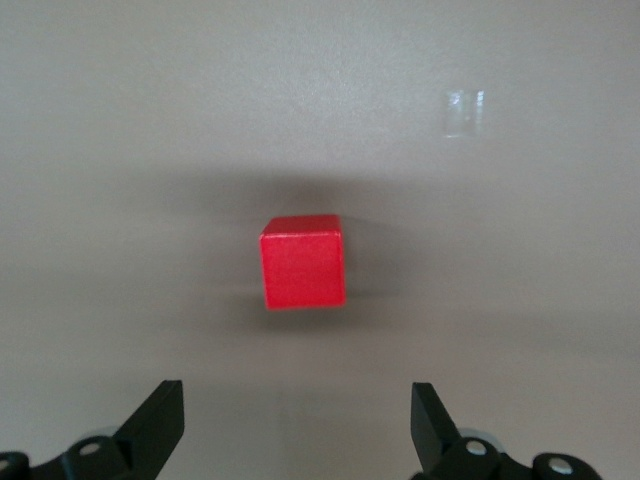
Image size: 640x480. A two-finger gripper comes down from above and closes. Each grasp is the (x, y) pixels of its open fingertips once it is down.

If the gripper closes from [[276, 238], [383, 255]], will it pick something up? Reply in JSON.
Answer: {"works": false, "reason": "finger_hits_object"}

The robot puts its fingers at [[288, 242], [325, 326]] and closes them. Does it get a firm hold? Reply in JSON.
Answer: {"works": false, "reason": "finger_hits_object"}

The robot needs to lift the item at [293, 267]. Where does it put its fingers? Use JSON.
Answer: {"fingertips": [[253, 258], [358, 253]]}

